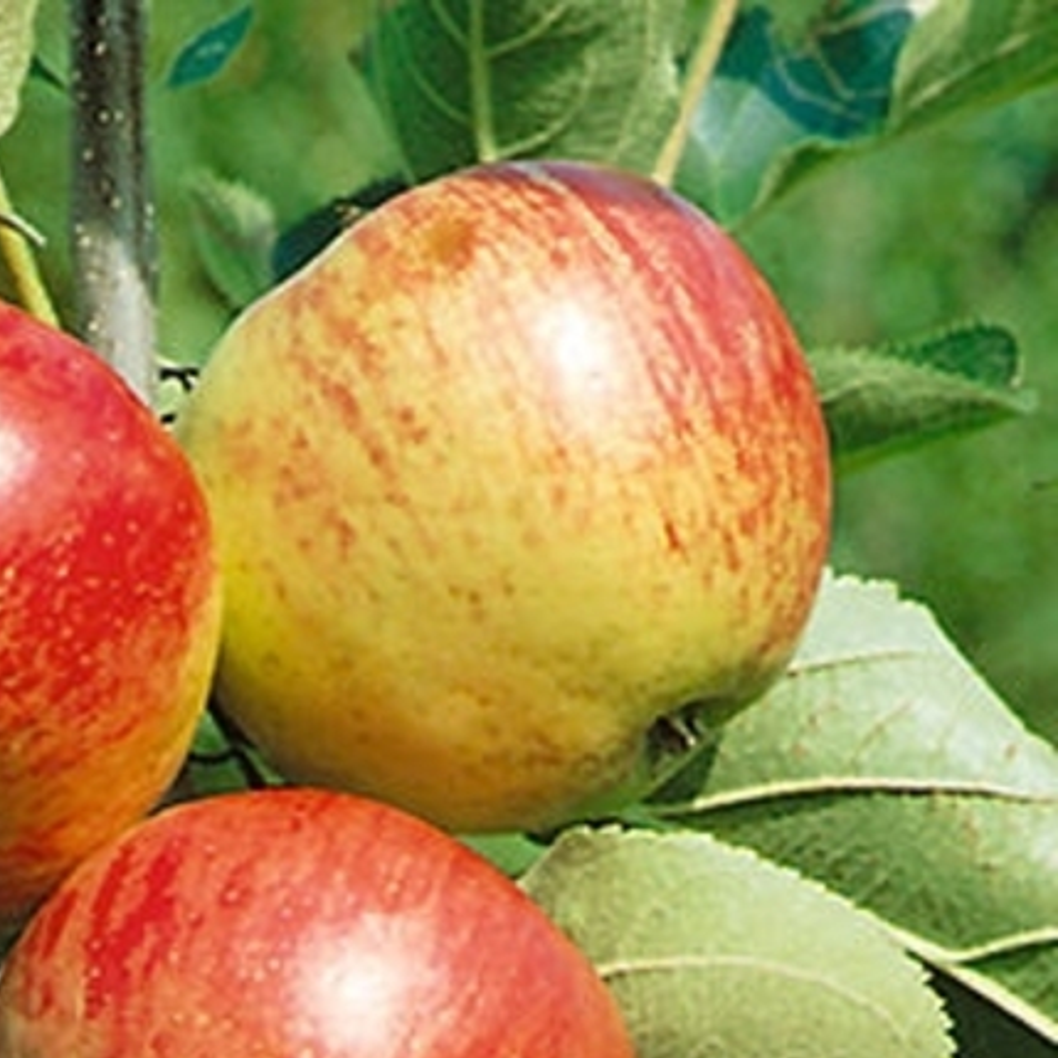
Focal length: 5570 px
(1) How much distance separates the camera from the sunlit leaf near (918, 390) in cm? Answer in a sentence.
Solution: Seen from the camera, the sunlit leaf near (918, 390) lies at a depth of 66.3 cm.
